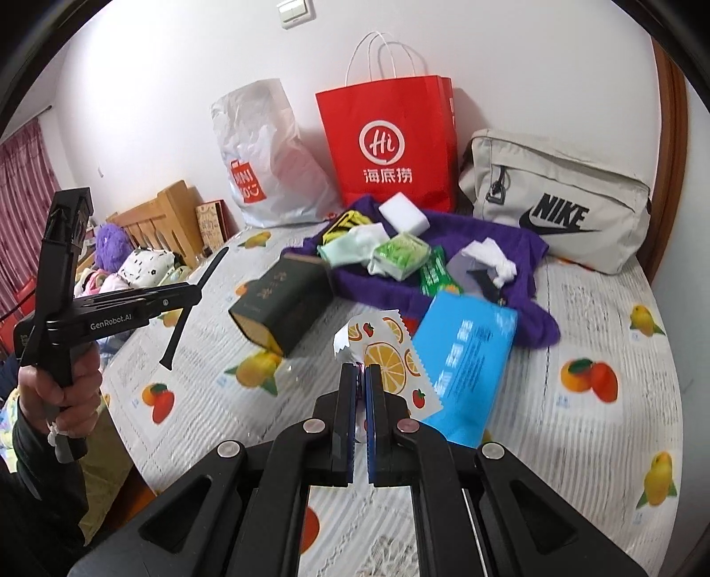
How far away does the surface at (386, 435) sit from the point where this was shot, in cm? roughly 7.1 centimeters
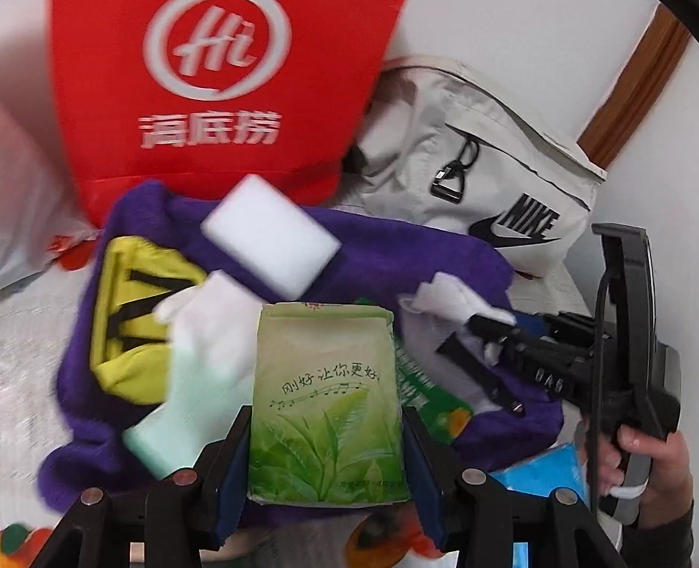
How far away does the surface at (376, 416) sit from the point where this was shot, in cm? roughly 10.1 centimeters
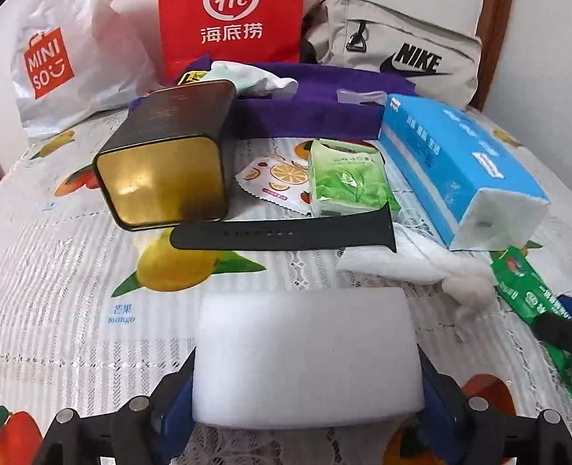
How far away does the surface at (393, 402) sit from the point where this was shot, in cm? roughly 7.4 centimeters
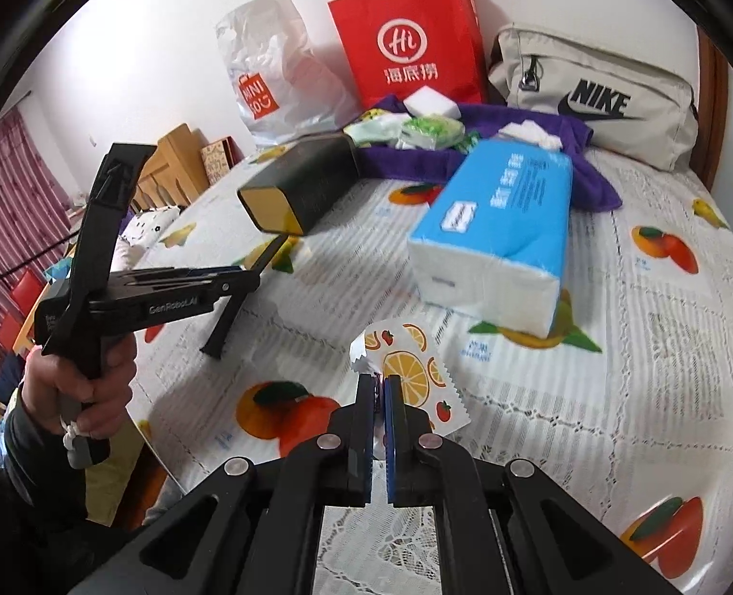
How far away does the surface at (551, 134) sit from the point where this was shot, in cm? roughly 30.2 centimeters
